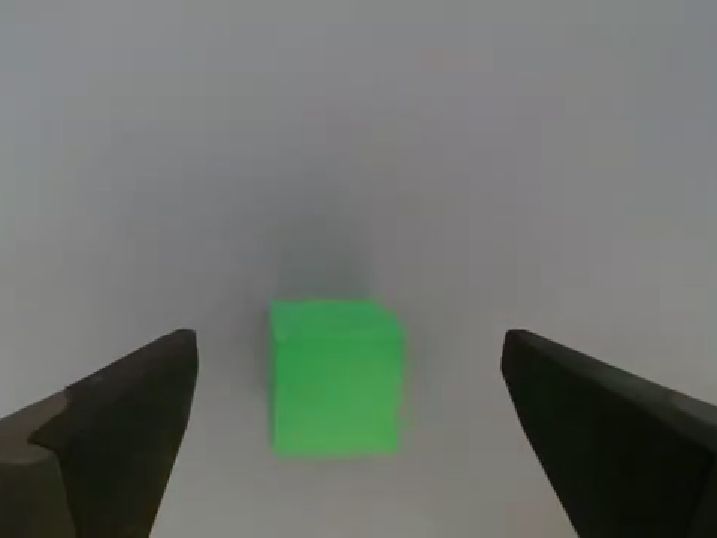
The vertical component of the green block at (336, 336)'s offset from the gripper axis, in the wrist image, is 0.6 cm up.
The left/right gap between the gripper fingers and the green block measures 0.3 cm left.
